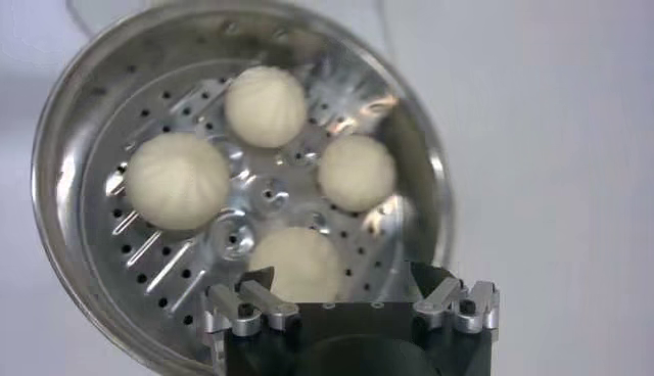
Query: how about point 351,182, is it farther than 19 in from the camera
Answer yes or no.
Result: No.
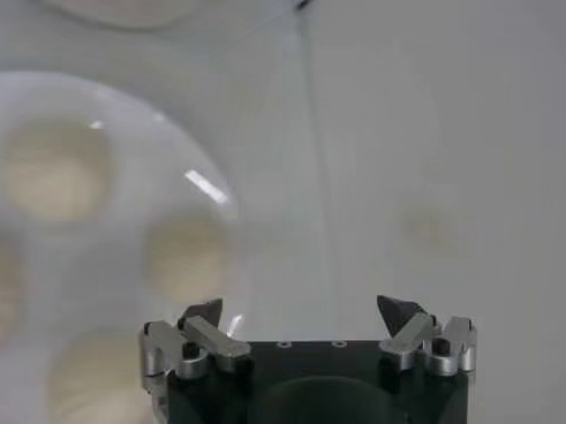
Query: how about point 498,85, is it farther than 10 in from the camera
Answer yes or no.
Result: Yes.
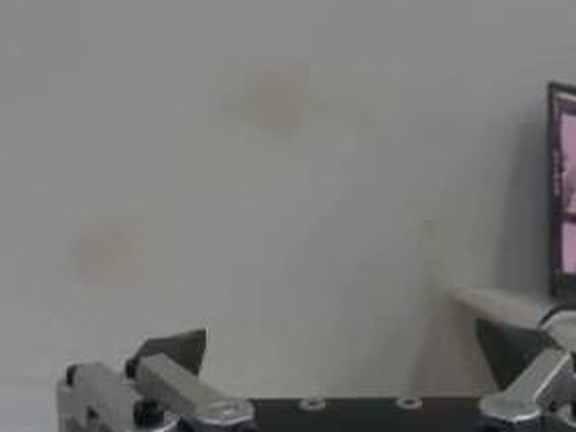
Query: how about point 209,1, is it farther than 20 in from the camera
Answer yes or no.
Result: Yes.
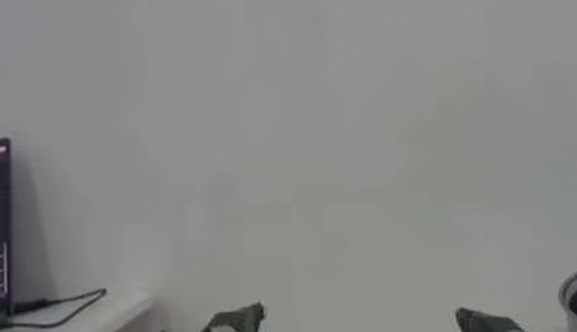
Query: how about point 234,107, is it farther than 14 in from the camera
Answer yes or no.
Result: Yes.
